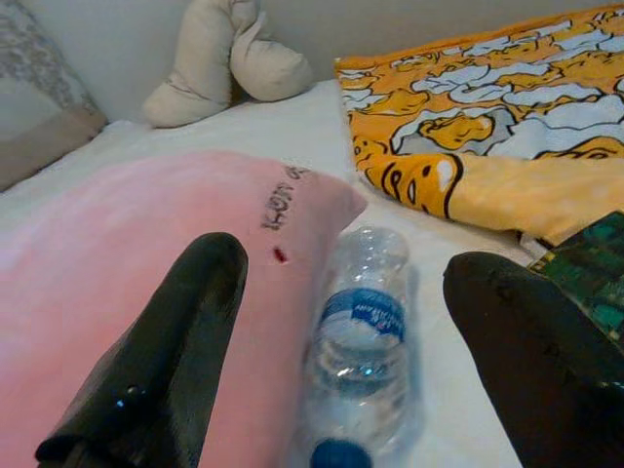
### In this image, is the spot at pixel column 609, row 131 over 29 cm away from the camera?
Yes

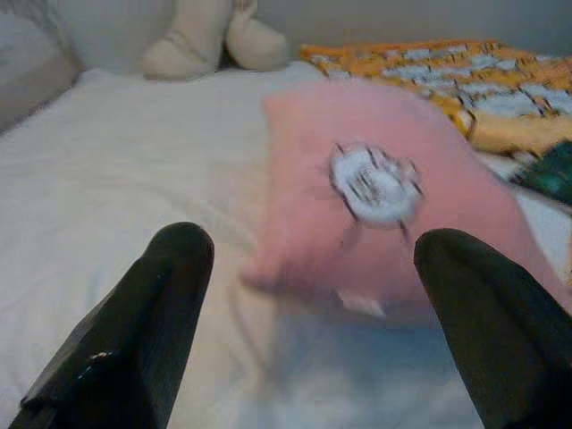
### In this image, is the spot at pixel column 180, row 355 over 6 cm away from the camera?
Yes

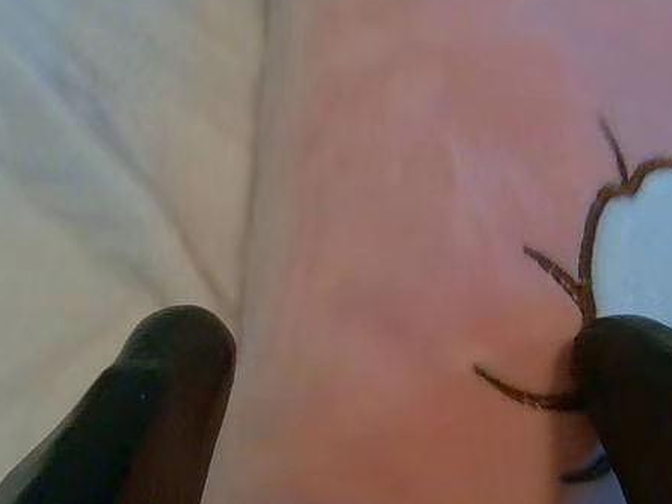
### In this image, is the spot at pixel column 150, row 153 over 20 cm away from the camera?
Yes

